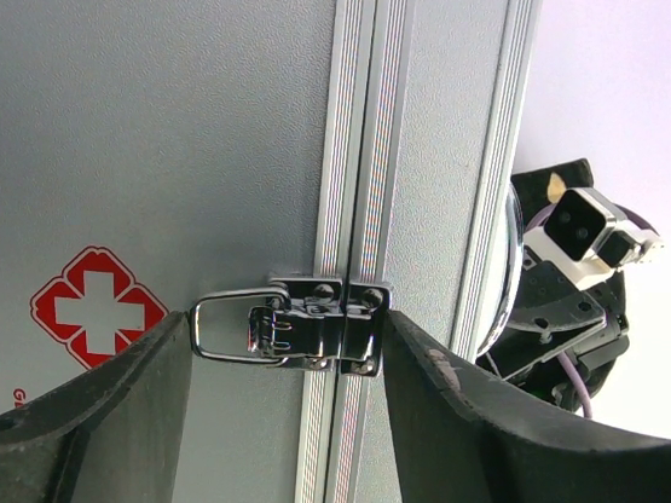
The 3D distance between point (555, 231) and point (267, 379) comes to 320 mm.
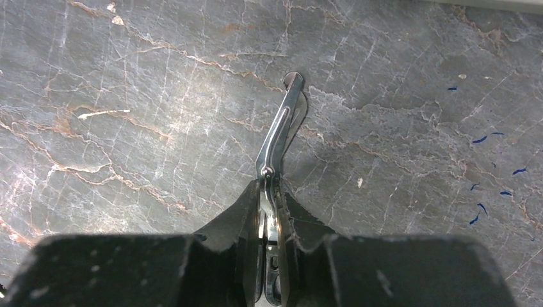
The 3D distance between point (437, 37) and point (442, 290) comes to 145 mm.
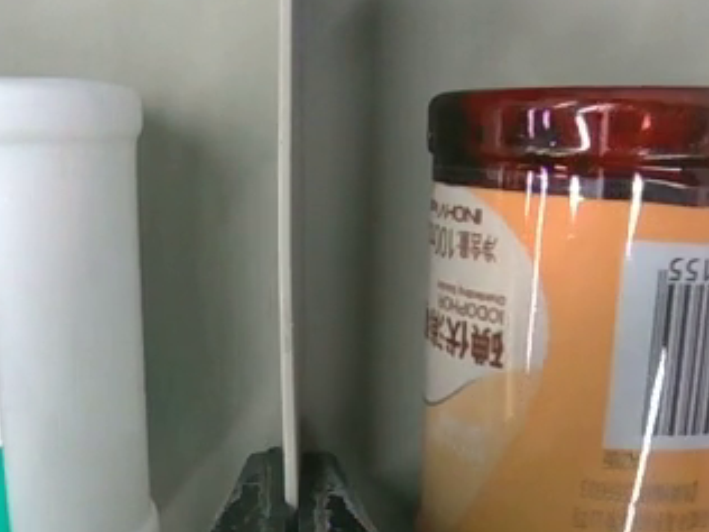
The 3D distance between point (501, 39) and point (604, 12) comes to 16 mm.
